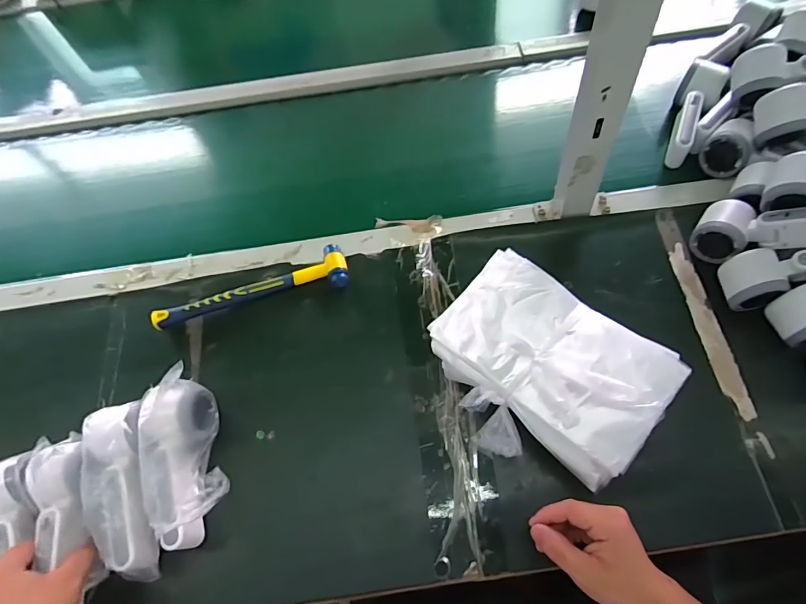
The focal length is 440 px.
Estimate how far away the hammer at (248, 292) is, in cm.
55.6
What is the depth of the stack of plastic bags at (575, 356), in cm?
46.8
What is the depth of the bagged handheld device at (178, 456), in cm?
45.1
